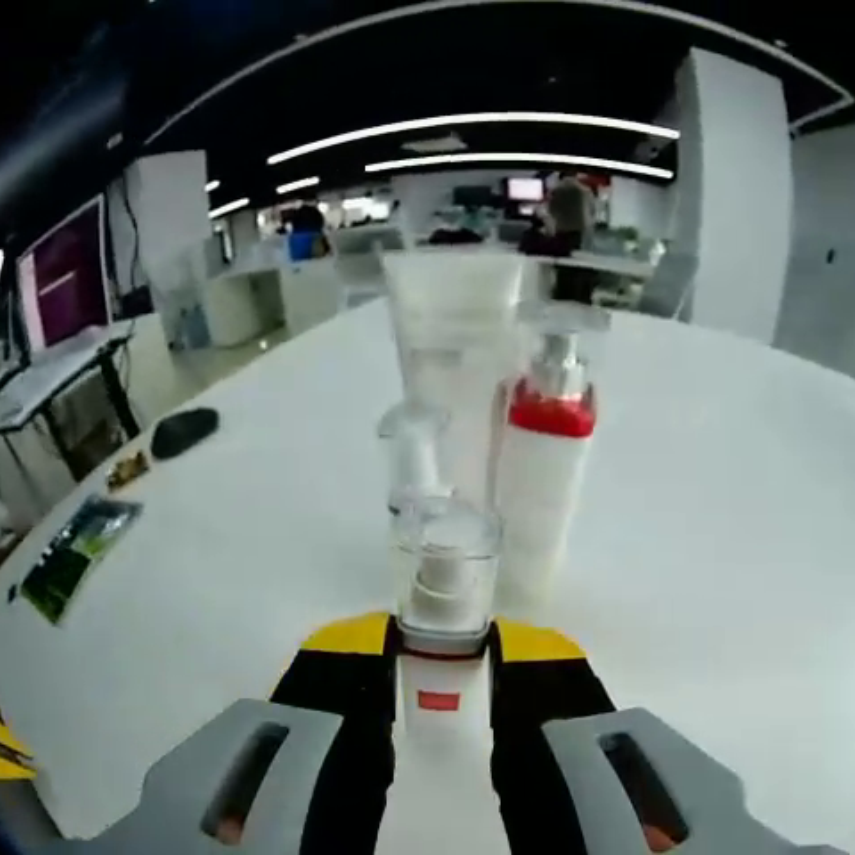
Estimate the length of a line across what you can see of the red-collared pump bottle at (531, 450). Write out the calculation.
Actual span ≈ 3.6 cm
Edges: (501, 446), (584, 459)
Span in pixels = √((584 - 501)² + (459 - 446)²) = 84 px
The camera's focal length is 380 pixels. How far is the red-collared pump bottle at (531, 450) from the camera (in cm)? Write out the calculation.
Depth = focal length · actual span / span in pixels = 380 · 3.6 / 84 = 16.3 cm
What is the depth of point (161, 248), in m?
2.672
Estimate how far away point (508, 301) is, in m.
0.145
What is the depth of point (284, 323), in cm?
327.9
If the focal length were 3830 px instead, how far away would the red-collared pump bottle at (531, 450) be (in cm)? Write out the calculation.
Depth = focal length · actual span / span in pixels = 3830 · 3.6 / 84 = 164.1 cm
